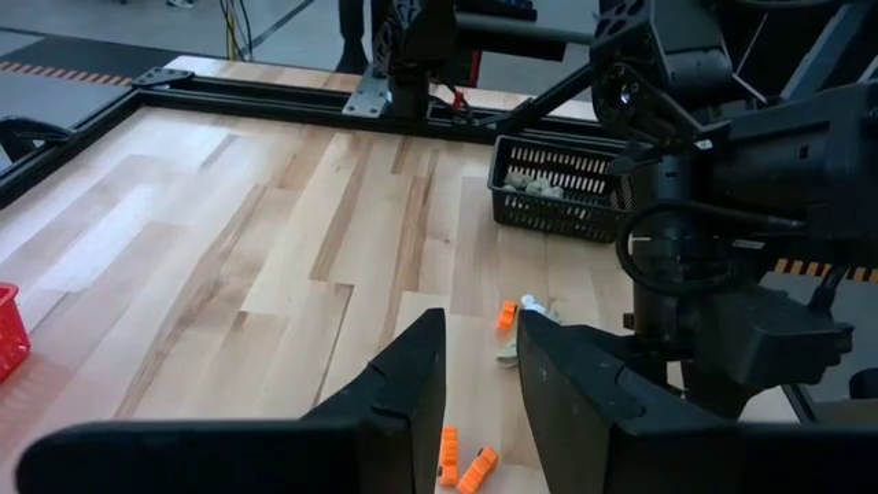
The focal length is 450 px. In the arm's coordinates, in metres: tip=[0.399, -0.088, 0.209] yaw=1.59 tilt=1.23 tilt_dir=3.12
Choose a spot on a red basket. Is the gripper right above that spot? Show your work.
Red basket: at (14, 335)
Going straight down, the gripper lands: below the picture
Error right in the picture ≈ -0.288 m
Error up in the picture ≈ 0.122 m
Picture right, in the arm's axes = (cos(yaw), sin(yaw)) = (cos(1.59), sin(1.59)) = (-0.019, 1.000)
Picture up, in the arm's axes = (-sin(yaw), cos(yaw)) = (-1.000, -0.019)
Move = error right × picture right + error up × picture up = -0.288 × (-0.019, 1.000) + 0.122 × (-1.000, -0.019) = (-0.117, -0.290) m
Goal = tip + move = (0.399, -0.088) + (-0.117, -0.290) = (0.282, -0.378) m
Distance to move = √((-0.117)² + (-0.290)²) = 0.313 m
Lined up (within 0.02 m)? 0.313 ≥ 0.02, so no
